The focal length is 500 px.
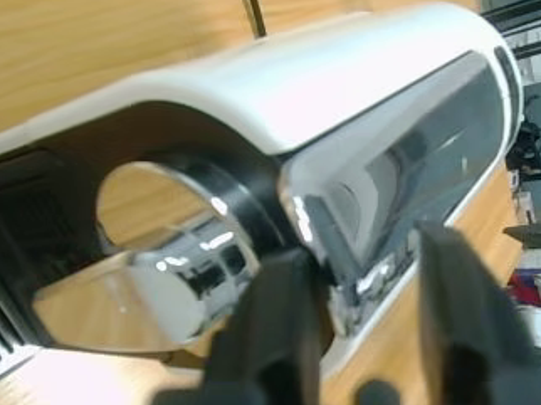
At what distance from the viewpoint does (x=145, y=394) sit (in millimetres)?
322

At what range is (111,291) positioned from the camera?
0.430ft

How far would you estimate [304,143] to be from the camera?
0.418 ft

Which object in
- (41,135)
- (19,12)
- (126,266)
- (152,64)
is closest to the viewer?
(126,266)

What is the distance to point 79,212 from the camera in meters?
0.187

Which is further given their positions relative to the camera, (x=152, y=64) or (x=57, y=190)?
(x=152, y=64)

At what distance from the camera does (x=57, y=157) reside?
17.6cm

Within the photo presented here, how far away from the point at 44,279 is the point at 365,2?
484 mm

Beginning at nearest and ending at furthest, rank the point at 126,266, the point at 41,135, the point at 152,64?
the point at 126,266 < the point at 41,135 < the point at 152,64

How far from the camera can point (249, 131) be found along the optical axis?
12.3 centimetres

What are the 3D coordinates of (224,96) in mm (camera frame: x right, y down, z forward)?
(-10, -24, 126)

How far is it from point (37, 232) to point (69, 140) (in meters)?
0.060

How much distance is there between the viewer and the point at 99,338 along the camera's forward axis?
141mm

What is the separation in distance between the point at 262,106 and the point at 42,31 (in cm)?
23.2

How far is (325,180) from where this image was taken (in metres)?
0.123

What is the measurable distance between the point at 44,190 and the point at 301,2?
0.369 metres

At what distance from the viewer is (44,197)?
0.194 m

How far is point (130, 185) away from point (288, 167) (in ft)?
0.145

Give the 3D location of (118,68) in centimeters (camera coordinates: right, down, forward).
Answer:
(-9.1, -8.1, 34.5)

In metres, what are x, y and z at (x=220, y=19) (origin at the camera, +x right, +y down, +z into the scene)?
(-0.035, -0.136, 0.415)

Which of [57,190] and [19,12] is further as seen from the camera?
[19,12]

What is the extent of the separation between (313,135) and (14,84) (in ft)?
0.729
